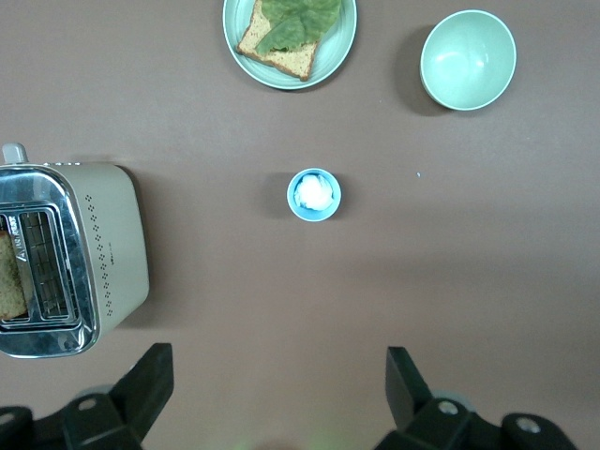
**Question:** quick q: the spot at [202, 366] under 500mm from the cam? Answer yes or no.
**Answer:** no

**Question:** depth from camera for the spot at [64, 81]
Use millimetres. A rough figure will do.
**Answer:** The depth is 576mm.

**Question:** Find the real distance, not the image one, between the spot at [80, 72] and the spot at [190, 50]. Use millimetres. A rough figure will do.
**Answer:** Looks like 182mm.

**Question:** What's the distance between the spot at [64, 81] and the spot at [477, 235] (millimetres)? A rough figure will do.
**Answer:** Just about 724mm.

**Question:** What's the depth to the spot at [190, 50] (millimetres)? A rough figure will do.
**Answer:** The spot at [190, 50] sits about 566mm away.

